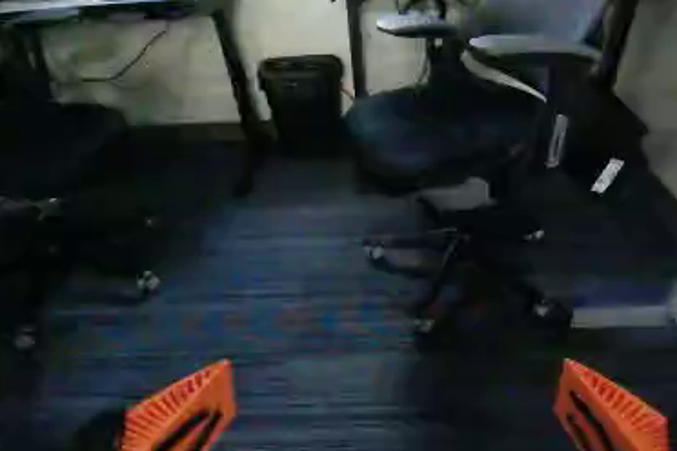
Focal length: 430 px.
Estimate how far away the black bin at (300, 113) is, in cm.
193.1
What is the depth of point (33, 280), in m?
1.465
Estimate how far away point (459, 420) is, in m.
1.085
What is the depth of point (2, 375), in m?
1.224
